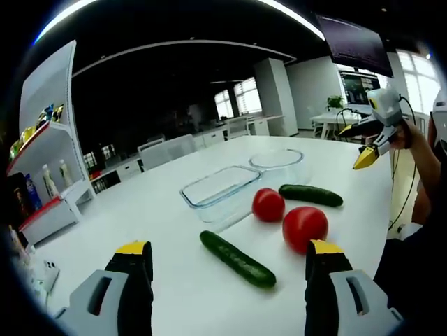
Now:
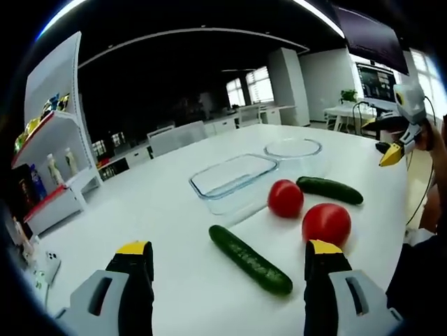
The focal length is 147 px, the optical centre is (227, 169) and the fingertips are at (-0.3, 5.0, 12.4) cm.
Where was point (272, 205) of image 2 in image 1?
[255, 211]
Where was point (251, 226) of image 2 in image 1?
[238, 231]
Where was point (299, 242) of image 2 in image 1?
[282, 242]
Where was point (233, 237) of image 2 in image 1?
[222, 241]
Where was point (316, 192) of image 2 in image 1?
[297, 198]
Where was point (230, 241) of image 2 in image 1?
[220, 244]
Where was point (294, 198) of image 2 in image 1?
[276, 204]
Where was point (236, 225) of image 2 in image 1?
[225, 230]
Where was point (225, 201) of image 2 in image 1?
[215, 210]
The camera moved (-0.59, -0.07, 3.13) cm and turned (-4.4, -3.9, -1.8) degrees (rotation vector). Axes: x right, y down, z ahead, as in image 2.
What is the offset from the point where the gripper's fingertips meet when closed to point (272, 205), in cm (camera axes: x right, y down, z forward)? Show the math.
Same point in image 1: (255, 211)
Lens distortion: small
Without the rotation = (255, 211) rotated by (4.4, 3.9, 1.8) degrees = (264, 201)
Parallax in x = 264 - 272 = -8 px, too small to triangulate
Estimated depth: about 23.9 cm
Right of the camera: about 7.6 cm
Down from the camera: about 6.2 cm
Offset = (right, down, depth) - fingertips = (7.6, 6.2, 23.9) - (-0.3, 5.0, 12.4) = (7.9, 1.2, 11.5) cm
Between the fingers? no
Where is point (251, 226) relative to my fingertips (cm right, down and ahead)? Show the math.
Same point in image 1: (238, 231)
Lens distortion: small
Without the rotation = (238, 231) rotated by (4.4, 3.9, 1.8) degrees = (246, 219)
Parallax in y = 219 - 226 = -7 px, too small to triangulate
Estimated depth: about 24.6 cm
Right of the camera: about 4.2 cm
Down from the camera: about 10.2 cm
Offset = (right, down, depth) - fingertips = (4.2, 10.2, 24.6) - (-0.3, 5.0, 12.4) = (4.5, 5.2, 12.2) cm
Between the fingers? no
